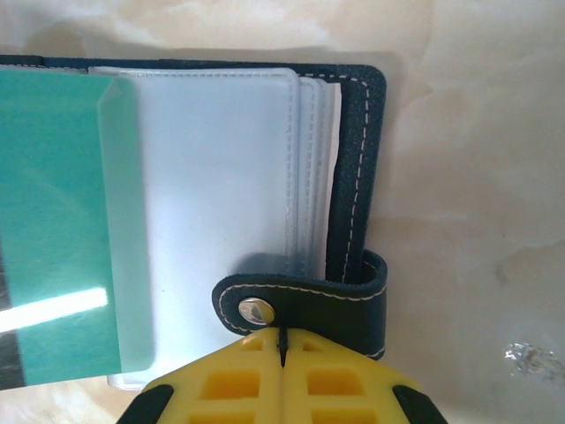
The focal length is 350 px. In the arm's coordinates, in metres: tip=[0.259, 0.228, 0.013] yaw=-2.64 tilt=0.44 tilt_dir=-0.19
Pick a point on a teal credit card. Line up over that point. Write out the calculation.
Teal credit card: pixel (73, 220)
Going straight down, the gripper lands at: (291, 336)
Offset right in the image ≈ -0.053 m
Offset up in the image ≈ 0.034 m
Image right, in the arm's axes = (cos(yaw), sin(yaw)) = (cos(-2.64), sin(-2.64)) = (-0.877, -0.481)
Image up, in the arm's axes = (-sin(yaw), cos(yaw)) = (0.481, -0.877)
Move = offset right × image right + offset up × image up = -0.053 × (-0.877, -0.481) + 0.034 × (0.481, -0.877) = (0.063, -0.004) m
New position = tip + move = (0.259, 0.228) + (0.063, -0.004) = (0.322, 0.224) m
Distance to move = √(0.063² + (-0.004)²) = 0.063 m
Already lined up (within 0.02 m)? 0.063 ≥ 0.02, so no
